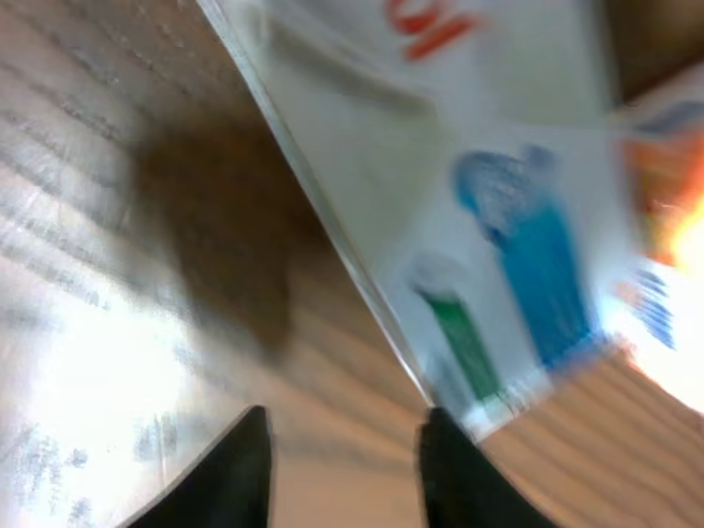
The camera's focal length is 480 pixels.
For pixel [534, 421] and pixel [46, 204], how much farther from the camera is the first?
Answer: around 6.0 cm
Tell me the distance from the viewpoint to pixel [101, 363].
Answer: around 10.1 cm
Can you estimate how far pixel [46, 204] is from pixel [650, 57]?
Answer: around 12.8 cm
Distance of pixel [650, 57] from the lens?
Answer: around 10.5 cm
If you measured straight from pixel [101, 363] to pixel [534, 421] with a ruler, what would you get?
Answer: around 12.1 cm
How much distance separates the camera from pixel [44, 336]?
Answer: around 9.5 cm
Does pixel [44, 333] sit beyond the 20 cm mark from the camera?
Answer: nope
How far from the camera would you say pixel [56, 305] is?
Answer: around 9.4 cm
